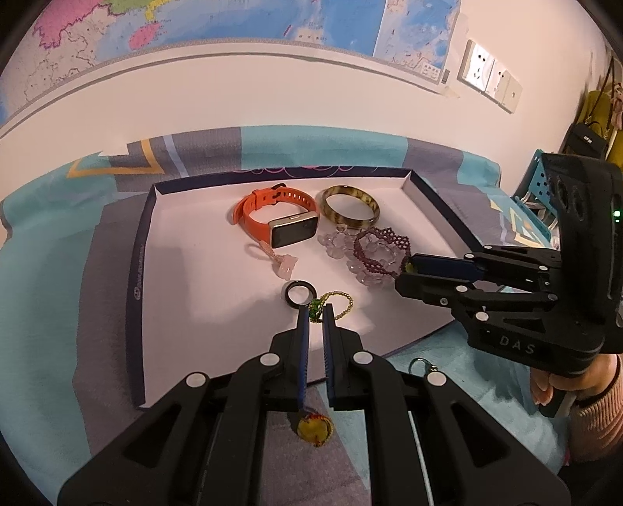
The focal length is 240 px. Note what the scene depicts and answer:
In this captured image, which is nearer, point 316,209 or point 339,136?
point 316,209

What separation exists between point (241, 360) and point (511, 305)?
6.22 inches

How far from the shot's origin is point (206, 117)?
0.754 ft

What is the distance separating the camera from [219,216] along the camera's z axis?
0.664 ft

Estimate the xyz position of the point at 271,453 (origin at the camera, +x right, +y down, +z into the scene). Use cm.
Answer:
(-2.3, 11.2, 9.6)

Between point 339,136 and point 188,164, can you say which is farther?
point 339,136

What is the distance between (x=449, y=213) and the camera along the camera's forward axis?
0.783 feet

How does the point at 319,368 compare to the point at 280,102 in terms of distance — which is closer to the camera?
the point at 319,368

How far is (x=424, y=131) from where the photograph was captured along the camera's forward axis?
1.138 ft

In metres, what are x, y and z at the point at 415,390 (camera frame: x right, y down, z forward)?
(0.035, 0.048, 0.067)

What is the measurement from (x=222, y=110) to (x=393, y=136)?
0.824 feet

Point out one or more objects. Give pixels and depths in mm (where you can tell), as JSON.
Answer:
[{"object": "gold bead chain", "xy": [339, 306]}, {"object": "yellow-red trinket", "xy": [314, 428], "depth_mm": 104}, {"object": "tray", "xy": [140, 273], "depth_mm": 130}, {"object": "black ring", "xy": [299, 294]}, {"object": "cloth", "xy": [47, 311]}, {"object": "small ring", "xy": [421, 364]}]

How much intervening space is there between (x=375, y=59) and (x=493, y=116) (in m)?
0.344

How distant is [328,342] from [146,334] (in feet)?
0.356

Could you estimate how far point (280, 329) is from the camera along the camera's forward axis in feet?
0.486

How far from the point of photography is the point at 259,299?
159mm

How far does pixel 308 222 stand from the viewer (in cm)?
18.9

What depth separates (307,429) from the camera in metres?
0.103
